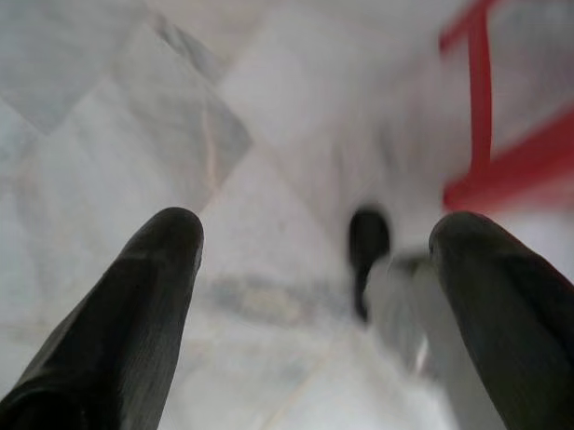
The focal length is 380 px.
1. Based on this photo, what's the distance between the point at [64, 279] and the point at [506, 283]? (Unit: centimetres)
74.8 centimetres.
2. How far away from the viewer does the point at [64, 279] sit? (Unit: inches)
26.2 inches.
